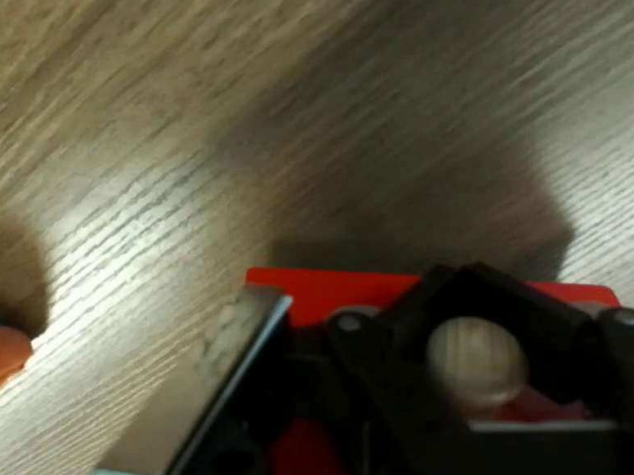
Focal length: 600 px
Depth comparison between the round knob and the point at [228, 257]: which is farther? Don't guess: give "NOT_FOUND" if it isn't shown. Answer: The point at [228, 257].
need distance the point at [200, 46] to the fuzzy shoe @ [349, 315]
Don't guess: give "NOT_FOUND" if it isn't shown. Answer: NOT_FOUND
